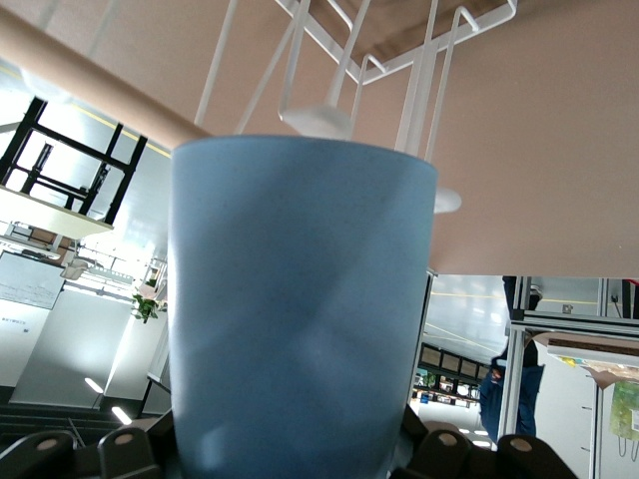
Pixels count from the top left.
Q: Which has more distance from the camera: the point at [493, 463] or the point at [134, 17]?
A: point at [134, 17]
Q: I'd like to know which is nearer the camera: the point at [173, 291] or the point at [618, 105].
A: point at [173, 291]
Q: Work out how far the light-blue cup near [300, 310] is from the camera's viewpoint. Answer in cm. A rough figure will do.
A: 9
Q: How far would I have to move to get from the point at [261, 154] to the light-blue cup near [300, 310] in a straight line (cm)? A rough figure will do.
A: 4
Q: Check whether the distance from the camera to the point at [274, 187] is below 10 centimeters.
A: yes
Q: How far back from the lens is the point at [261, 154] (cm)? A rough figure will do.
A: 8
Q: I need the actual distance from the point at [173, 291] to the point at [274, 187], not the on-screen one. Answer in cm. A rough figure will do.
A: 4
